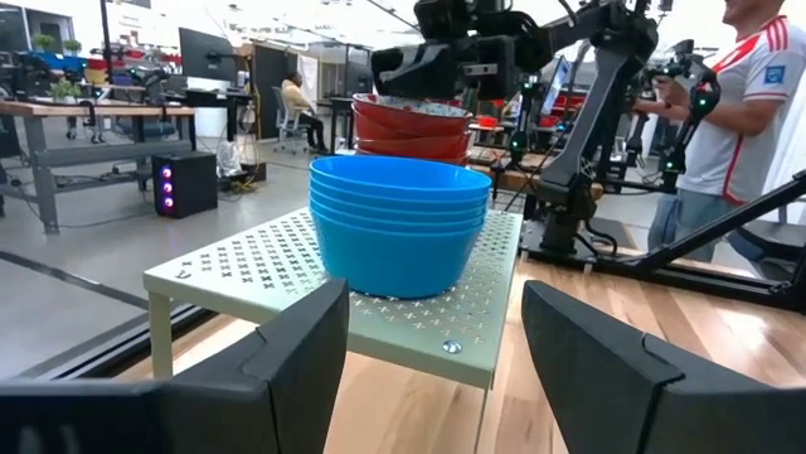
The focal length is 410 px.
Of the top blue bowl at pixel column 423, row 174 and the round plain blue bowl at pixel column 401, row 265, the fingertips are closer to the round plain blue bowl.
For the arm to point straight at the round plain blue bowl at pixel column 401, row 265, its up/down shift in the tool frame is 46 millimeters down.
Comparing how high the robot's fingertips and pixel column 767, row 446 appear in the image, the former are higher.
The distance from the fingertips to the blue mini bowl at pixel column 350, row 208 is 126 millimeters.
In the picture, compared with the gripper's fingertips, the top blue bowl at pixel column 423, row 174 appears higher.
